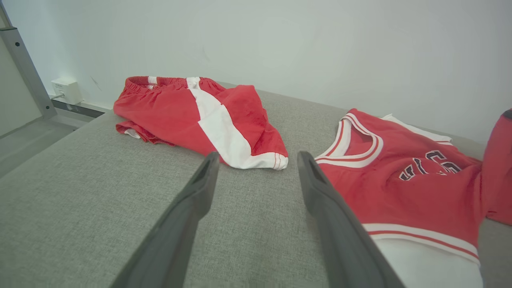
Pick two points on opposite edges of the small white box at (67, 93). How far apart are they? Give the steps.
Physical span ≈ 10.3 cm
Edge pixels: (64, 78), (70, 104)
Span in the image = √((70 − 64)² + (104 − 78)²) = 27 px
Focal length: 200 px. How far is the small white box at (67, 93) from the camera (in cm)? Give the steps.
Depth = focal length × physical span ÷ span in the image = 200 × 10.3 ÷ 27 = 76.3 cm
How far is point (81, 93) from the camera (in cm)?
76.4
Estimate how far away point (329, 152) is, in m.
0.258
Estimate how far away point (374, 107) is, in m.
0.572
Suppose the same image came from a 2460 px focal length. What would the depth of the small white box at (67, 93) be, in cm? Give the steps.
Depth = focal length × physical span ÷ span in the image = 2460 × 10.3 ÷ 27 = 938.4 cm
